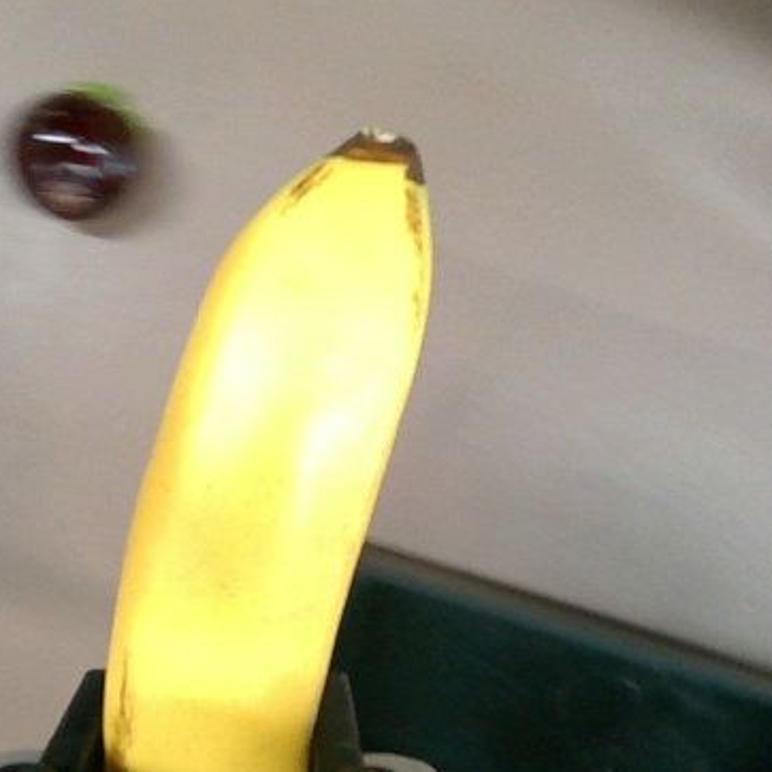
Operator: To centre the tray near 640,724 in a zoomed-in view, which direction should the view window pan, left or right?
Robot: right
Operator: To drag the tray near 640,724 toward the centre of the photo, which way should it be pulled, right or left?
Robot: left
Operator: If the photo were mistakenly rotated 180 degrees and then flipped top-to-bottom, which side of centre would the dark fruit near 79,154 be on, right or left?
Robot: right
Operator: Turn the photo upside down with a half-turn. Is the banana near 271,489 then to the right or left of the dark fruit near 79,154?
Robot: left
